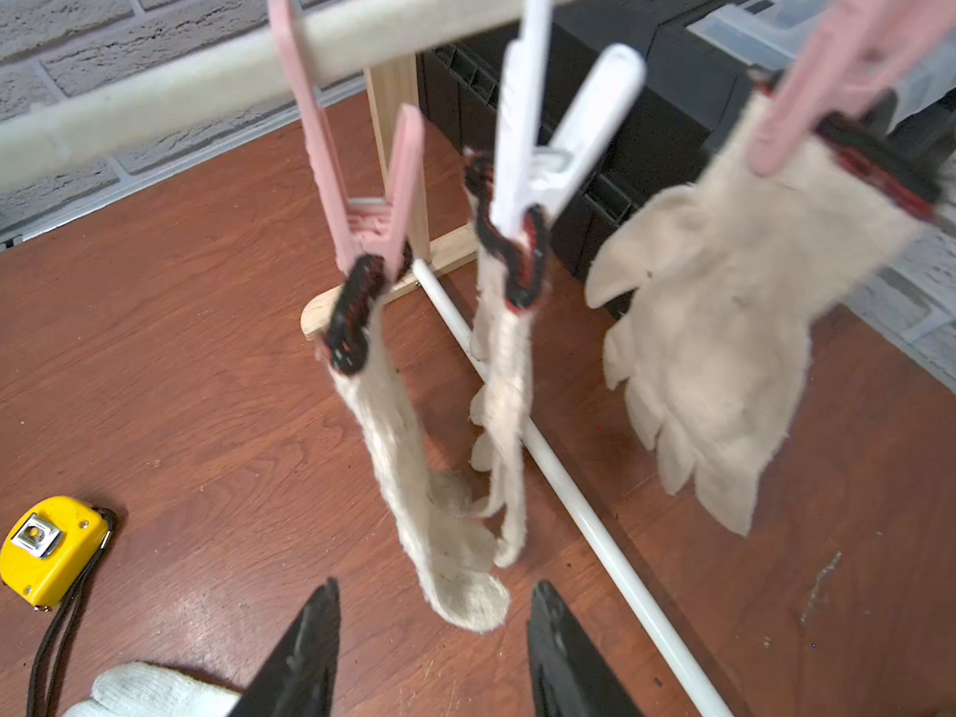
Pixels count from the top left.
Input: Were the white glove seen at 152,711 swapped with the pink clip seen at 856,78, would the white glove seen at 152,711 move toward the left side of the frame?
Output: No.
Input: Suppose the pink clip was accidentally set down in the white glove seen at 152,711's spot. To return it, should it go left or right in this view?
Output: Right.
Input: Suppose the photo is turned upside down. Does the white glove seen at 152,711 end up nearer the bottom than the pink clip?
Output: No.
Input: In a y-up frame laid over the photo, is the y component of the offset vector from the white glove seen at 152,711 toward the pink clip positive or negative?
Output: Positive.
